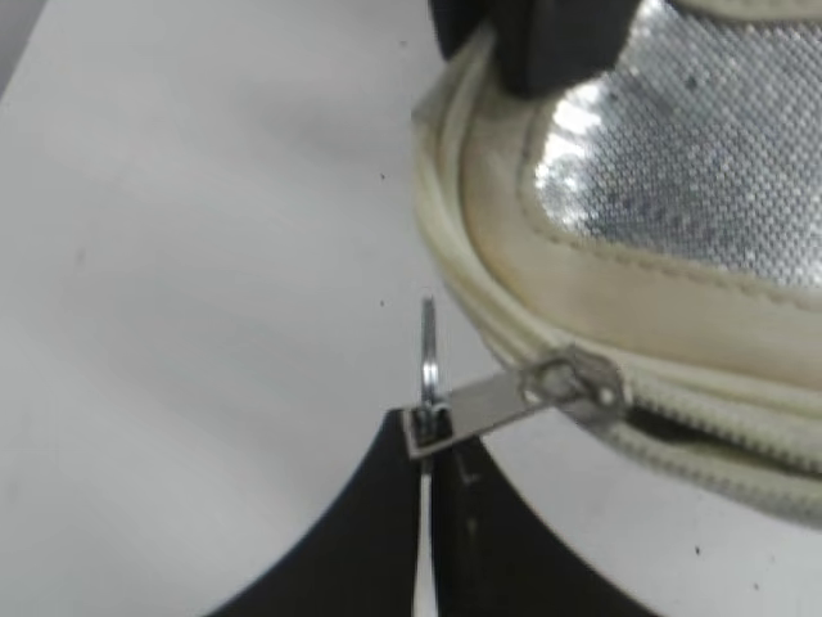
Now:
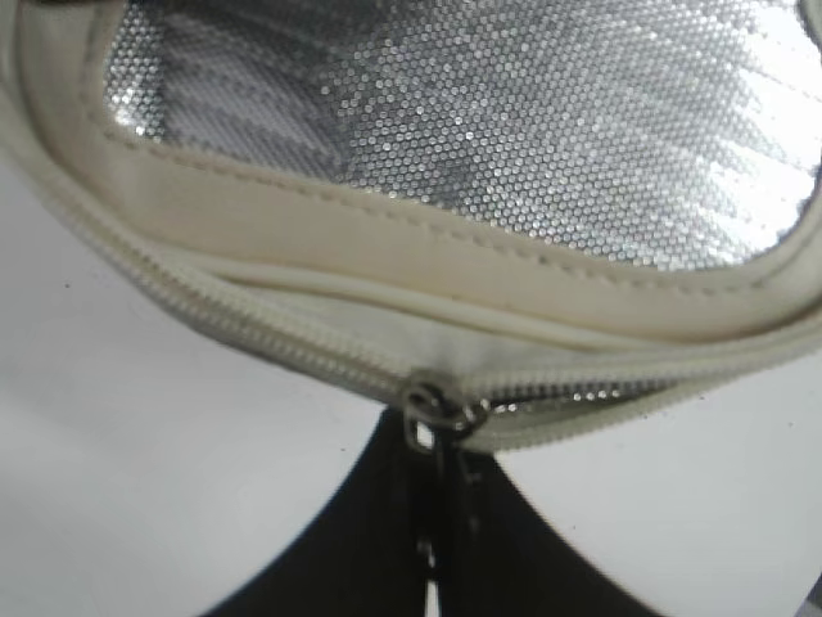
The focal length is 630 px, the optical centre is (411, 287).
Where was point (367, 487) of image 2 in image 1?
on the gripper
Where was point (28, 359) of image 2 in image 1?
hidden
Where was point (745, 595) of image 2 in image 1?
out of view
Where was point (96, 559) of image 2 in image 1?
out of view
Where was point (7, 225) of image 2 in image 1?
[344, 402]
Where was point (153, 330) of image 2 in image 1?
hidden
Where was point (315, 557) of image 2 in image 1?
on the gripper
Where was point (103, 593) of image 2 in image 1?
out of view
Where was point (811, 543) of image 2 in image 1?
out of view
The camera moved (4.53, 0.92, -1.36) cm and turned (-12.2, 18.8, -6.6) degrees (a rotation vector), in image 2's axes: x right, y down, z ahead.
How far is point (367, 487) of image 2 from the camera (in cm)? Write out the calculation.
Same point in image 1: it moves with the camera, so can't triangulate
Depth by eye ~ 8.8 cm
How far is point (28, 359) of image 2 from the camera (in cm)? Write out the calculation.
Same point in image 1: hidden, so can't triangulate
Depth by eye ~ 24.0 cm
